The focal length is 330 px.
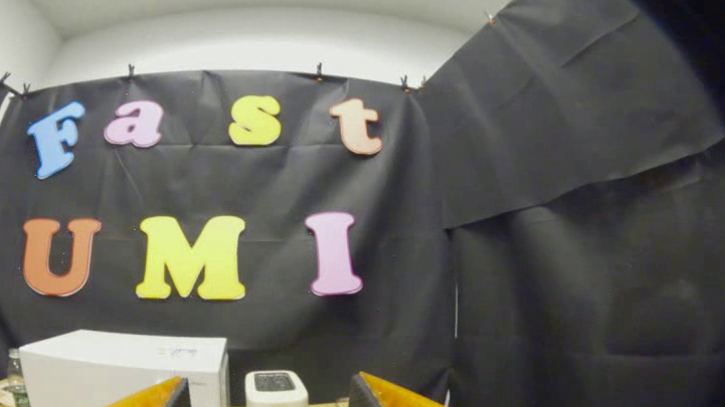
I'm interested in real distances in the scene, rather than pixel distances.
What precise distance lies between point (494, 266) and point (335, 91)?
3.294 feet

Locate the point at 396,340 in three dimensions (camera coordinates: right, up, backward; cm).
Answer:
(14.3, -51.4, -101.6)

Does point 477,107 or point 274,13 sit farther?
point 274,13

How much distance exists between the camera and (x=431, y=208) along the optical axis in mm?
1213

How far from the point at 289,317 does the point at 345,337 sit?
0.678 feet

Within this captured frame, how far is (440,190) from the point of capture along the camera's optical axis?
1.23 meters

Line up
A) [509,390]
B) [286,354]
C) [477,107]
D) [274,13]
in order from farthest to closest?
[274,13] → [477,107] → [286,354] → [509,390]

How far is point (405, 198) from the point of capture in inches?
47.87

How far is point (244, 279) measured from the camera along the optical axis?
0.95 m

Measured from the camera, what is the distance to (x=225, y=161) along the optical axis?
107.5 cm

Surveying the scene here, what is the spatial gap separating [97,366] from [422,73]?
75.45 inches

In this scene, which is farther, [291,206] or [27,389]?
[291,206]

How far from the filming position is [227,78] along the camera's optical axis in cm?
121.2

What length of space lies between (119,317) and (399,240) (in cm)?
100.9

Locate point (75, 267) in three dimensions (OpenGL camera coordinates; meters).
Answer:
(-0.912, -0.208, -0.717)

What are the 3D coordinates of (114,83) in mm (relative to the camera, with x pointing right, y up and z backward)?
(-971, 649, -991)

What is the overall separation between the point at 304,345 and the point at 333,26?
6.134 feet

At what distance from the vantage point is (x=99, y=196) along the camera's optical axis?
83.4cm

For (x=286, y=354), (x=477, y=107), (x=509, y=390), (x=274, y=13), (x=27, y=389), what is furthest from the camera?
(x=274, y=13)

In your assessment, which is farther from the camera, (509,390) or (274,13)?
(274,13)

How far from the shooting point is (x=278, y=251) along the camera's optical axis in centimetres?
101.7

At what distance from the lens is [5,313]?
0.50 meters

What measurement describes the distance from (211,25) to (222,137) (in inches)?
37.44
